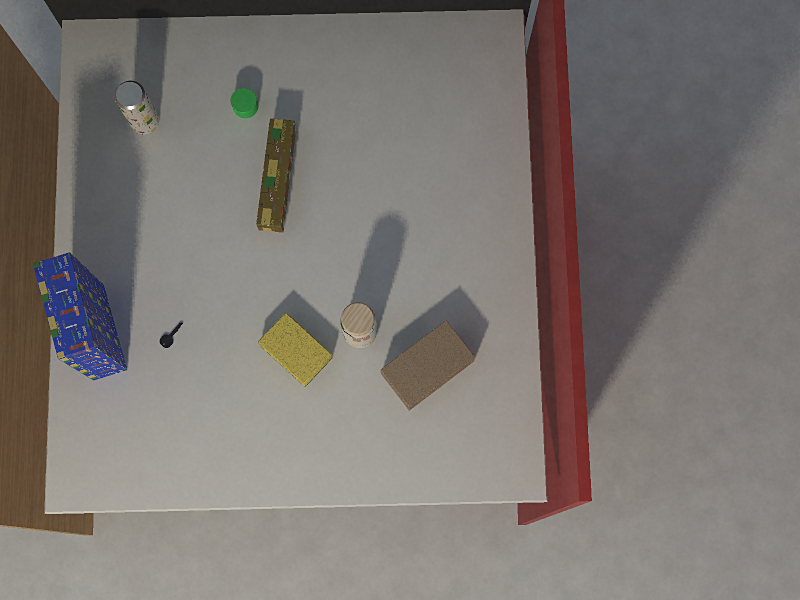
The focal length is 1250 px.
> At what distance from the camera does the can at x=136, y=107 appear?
2.14 meters
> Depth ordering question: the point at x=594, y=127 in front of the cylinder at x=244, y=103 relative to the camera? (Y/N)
N
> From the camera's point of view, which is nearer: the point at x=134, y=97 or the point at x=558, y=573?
the point at x=134, y=97
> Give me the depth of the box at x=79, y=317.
1.96 meters
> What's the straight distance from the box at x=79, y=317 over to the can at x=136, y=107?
0.40 meters
